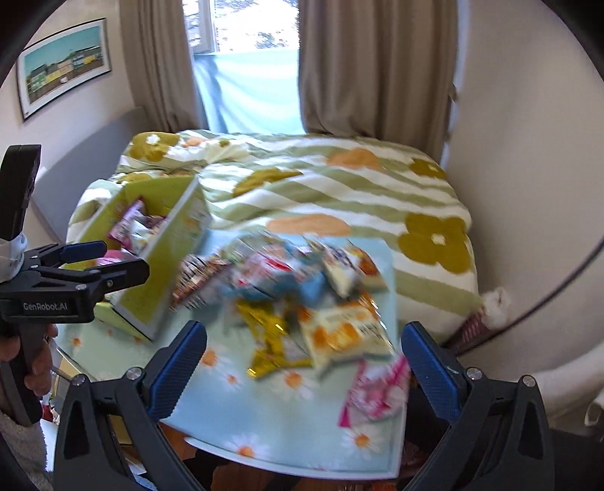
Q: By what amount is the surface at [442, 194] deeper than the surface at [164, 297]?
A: 18.6 inches
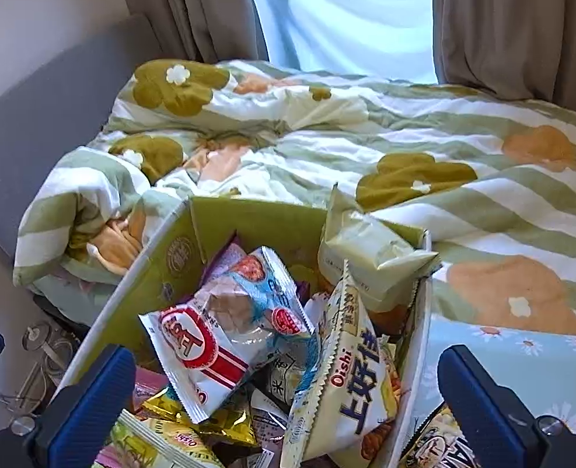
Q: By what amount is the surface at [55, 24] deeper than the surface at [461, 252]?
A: 12.9 inches
